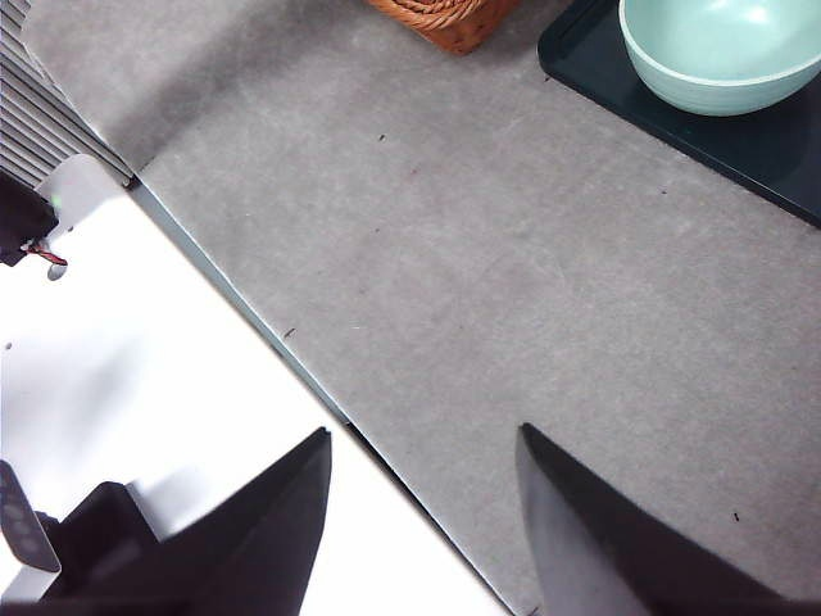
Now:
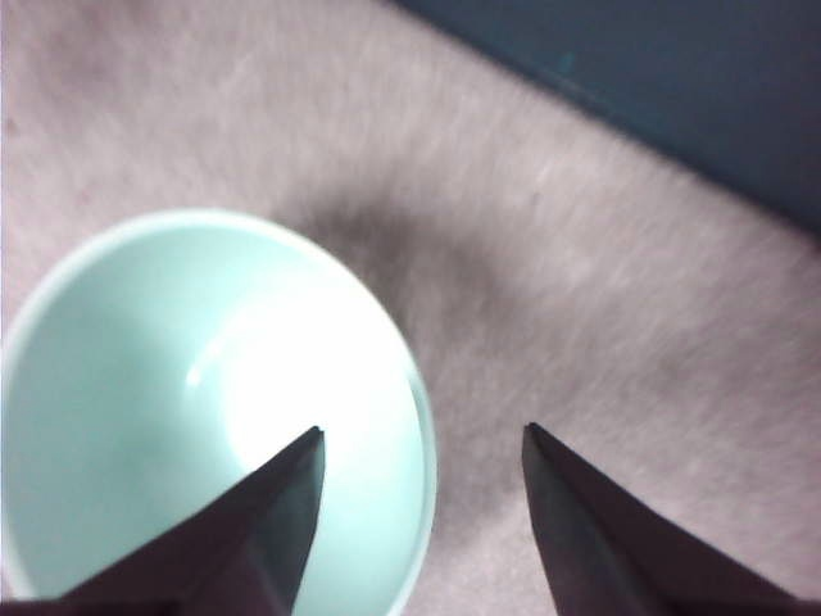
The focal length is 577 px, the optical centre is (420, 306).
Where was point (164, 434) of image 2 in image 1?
[438, 277]
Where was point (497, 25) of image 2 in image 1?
[656, 111]
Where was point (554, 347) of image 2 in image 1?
[665, 261]
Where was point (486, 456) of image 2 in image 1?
[617, 312]
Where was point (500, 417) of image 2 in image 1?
[628, 294]
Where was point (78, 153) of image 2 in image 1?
[416, 148]
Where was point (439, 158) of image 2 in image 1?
[614, 168]
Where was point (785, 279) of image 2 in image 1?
[796, 240]
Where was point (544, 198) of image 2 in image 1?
[669, 191]
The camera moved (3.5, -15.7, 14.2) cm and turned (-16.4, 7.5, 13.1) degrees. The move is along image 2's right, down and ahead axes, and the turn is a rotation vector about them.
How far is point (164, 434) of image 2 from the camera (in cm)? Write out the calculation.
Same point in image 1: (438, 277)
Lens distortion: small
With the camera's turn undone = (438, 277) rotated by (16.4, -7.5, -13.1) degrees = (334, 110)
Parallax in y = 110 - 434 = -324 px
Pixels from centre = 110 - 306 = -196 px
Depth = (focal length * move down - pixels from centre * move ahead) / parallax = (577 * (-15.7) - (-196) * 14.2) / (-324) = (-9058.9 - (-2783.2)) / (-324) = -6275.7 / (-324) = 19.4 cm
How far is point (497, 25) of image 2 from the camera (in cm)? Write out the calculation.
Same point in image 1: (656, 111)
Lens distortion: small
With the camera's turn undone = (656, 111) rotated by (16.4, -7.5, -13.1) degrees = (528, -134)
Parallax in y = -134 - 25 = -159 px
Pixels from centre = -134 - 306 = -440 px
Depth = (focal length * move down - pixels from centre * move ahead) / parallax = (577 * (-15.7) - (-440) * 14.2) / (-159) = (-9058.9 - (-6248)) / (-159) = -2810.9 / (-159) = 17.7 cm
